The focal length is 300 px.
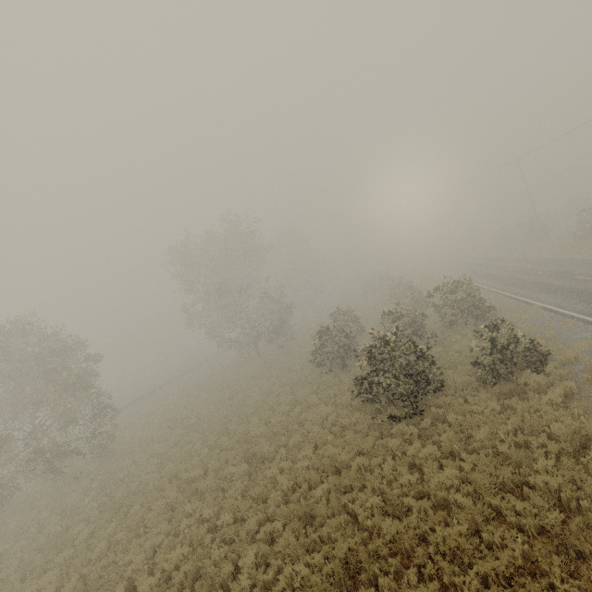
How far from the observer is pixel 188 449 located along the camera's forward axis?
17.7 metres

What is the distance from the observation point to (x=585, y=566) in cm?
558

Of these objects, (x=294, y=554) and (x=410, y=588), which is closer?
(x=410, y=588)

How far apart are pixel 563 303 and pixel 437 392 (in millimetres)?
10655

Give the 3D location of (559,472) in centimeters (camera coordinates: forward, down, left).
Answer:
(715, 426, -636)

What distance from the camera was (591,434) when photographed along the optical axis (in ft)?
25.4

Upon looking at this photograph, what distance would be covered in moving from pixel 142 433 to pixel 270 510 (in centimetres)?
1969

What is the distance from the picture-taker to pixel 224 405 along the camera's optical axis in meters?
23.7

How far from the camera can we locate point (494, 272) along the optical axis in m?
32.1

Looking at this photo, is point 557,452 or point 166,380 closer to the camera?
point 557,452

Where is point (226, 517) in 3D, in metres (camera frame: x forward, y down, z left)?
(10.09, 7.55, 2.38)

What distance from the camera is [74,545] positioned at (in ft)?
42.1

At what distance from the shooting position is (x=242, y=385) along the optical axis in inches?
1093

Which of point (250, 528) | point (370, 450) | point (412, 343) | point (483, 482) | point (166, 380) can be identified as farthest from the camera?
point (166, 380)

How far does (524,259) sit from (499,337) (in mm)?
27834

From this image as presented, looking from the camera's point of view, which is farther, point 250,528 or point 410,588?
point 250,528

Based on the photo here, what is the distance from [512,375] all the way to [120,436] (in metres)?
29.8

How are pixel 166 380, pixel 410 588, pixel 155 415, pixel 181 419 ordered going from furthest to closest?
pixel 166 380
pixel 155 415
pixel 181 419
pixel 410 588

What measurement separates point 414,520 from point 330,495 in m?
2.80
